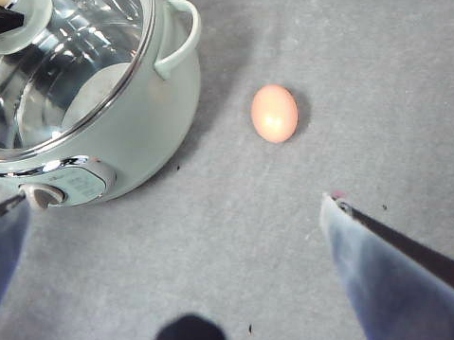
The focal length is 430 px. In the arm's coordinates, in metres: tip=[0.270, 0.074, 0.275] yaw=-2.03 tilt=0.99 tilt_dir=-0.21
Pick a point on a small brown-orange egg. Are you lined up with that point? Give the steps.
Small brown-orange egg: pixel (274, 105)
Going straight down, the gripper lands at: (296, 325)
Error right in the image ~ 0.010 m (measured parallel to the ground, though from here the point appears left of the landing spot)
Error up in the image ~ 0.178 m
Image right, in the arm's axes = (cos(yaw), sin(yaw)) = (cos(-2.03), sin(-2.03)) = (-0.443, -0.896)
Image up, in the arm's axes = (-sin(yaw), cos(yaw)) = (0.896, -0.443)
Move = error right * image right + error up * image up = 0.010 * (-0.443, -0.896) + 0.178 * (0.896, -0.443) = (0.155, -0.088) m
Goal = tip + move = (0.270, 0.074) + (0.155, -0.088) = (0.425, -0.014) m
Distance to move = sqrt(0.155**2 + (-0.088)**2) = 0.178 m
Lined up (within 0.02 m)? 0.178 >= 0.02, so no
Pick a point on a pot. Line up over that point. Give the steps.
Pot: pixel (71, 105)
Going straight down, the gripper lands at: (296, 325)
Error right in the image ~ -0.227 m
Error up in the image ~ 0.245 m
Image right, in the arm's axes = (cos(yaw), sin(yaw)) = (cos(-2.03), sin(-2.03)) = (-0.443, -0.896)
Image up, in the arm's axes = (-sin(yaw), cos(yaw)) = (0.896, -0.443)
Move = error right * image right + error up * image up = -0.227 * (-0.443, -0.896) + 0.245 * (0.896, -0.443) = (0.320, 0.095) m
Goal = tip + move = (0.270, 0.074) + (0.320, 0.095) = (0.590, 0.169) m
Distance to move = sqrt(0.320**2 + 0.095**2) = 0.334 m
Lined up before the move (within 0.02 m)? 0.334 >= 0.02, so no
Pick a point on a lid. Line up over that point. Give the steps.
Lid: pixel (10, 100)
Going straight down, the gripper lands at: (296, 325)
Error right in the image ~ -0.267 m
Error up in the image ~ 0.225 m
Image right, in the arm's axes = (cos(yaw), sin(yaw)) = (cos(-2.03), sin(-2.03)) = (-0.443, -0.896)
Image up, in the arm's axes = (-sin(yaw), cos(yaw)) = (0.896, -0.443)
Move = error right * image right + error up * image up = -0.267 * (-0.443, -0.896) + 0.225 * (0.896, -0.443) = (0.320, 0.140) m
Goal = tip + move = (0.270, 0.074) + (0.320, 0.140) = (0.590, 0.214) m
Distance to move = sqrt(0.320**2 + 0.140**2) = 0.349 m
Lined up before the move (within 0.02 m)? 0.349 >= 0.02, so no
